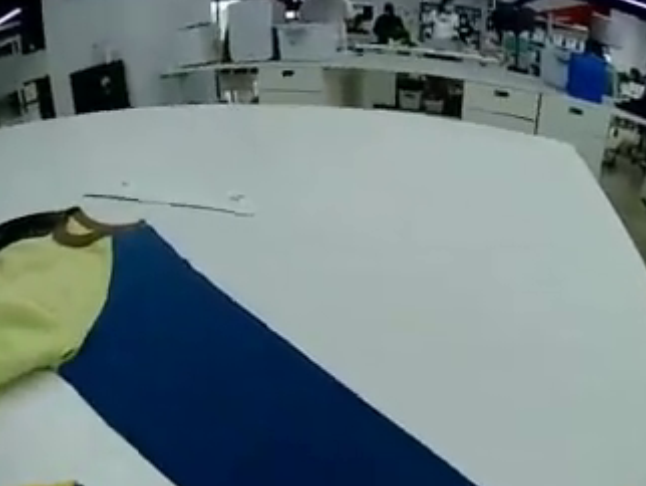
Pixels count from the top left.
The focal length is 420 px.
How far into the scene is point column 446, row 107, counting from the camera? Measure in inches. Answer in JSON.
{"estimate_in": 174}

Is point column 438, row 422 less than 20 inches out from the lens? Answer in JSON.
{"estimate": true}

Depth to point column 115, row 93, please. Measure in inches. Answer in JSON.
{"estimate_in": 97}

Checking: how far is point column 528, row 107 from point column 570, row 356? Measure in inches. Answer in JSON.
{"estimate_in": 81}

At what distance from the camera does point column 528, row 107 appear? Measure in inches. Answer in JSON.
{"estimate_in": 76}

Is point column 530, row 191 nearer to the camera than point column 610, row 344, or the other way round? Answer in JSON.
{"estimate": "point column 610, row 344"}

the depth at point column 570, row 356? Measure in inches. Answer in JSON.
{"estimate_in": 10}

